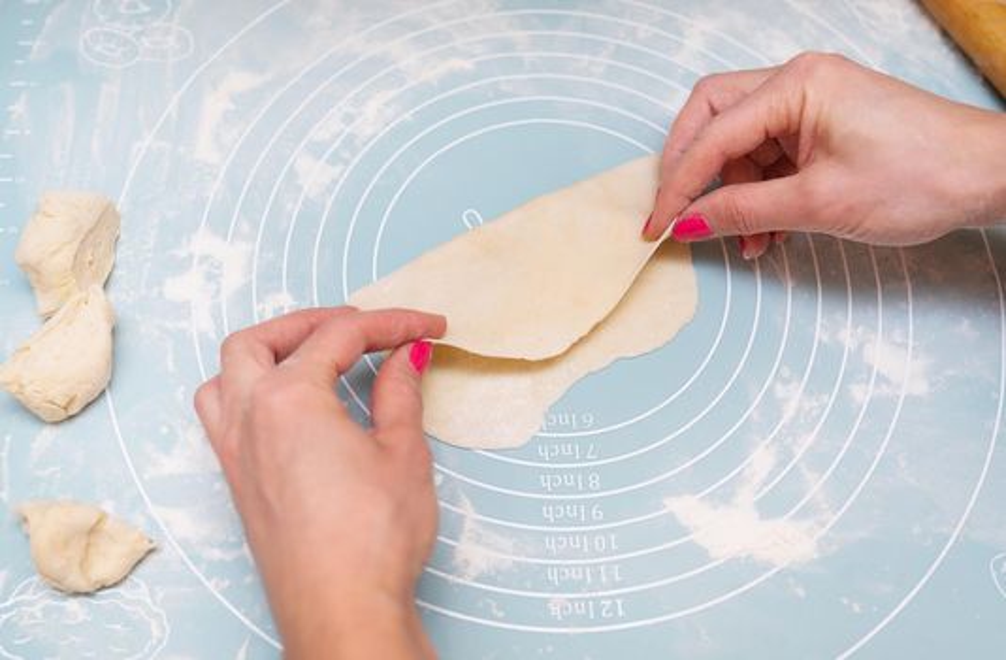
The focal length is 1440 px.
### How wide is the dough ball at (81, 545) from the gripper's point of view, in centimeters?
4.7 centimeters

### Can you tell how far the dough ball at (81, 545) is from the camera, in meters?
0.582 meters

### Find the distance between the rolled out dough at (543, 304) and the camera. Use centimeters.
64.1 centimeters

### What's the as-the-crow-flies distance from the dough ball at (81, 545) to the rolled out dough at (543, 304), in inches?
8.7 inches

